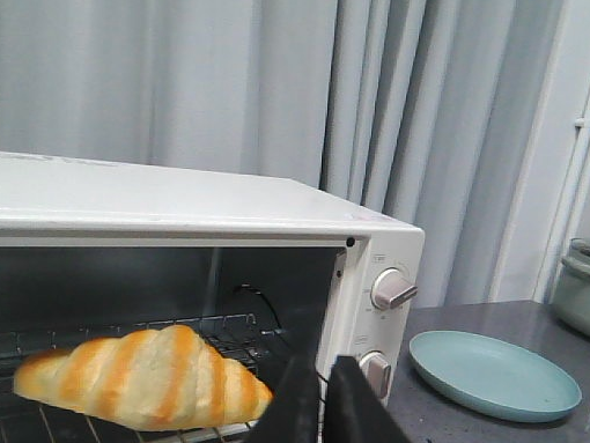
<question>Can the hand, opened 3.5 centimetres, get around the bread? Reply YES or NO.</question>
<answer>NO</answer>
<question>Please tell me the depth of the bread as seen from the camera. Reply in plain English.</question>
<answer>I'd say 33.8 centimetres.</answer>
